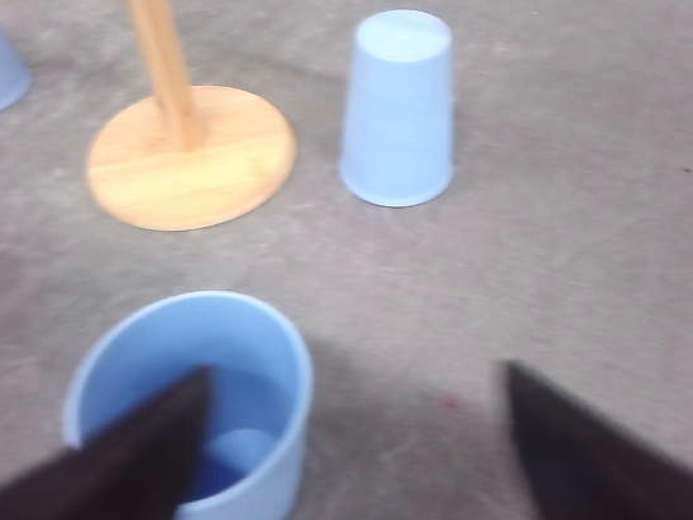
The straight-line distance between the surface at <478, 91> and the surface at <347, 396> is 29.3 centimeters.
Along the camera's viewing axis, the surface at <433, 308> is 35.1 centimeters out.
The estimated depth of the surface at <347, 396> from the camera is 31.8 centimeters.
The depth of the surface at <534, 480> is 10.7 centimeters.
Out of the surface at <203, 263> and the surface at <478, 91>, the one further from the camera is the surface at <478, 91>.
From the viewpoint of this photo, the surface at <350, 306> is 35.3 centimeters away.
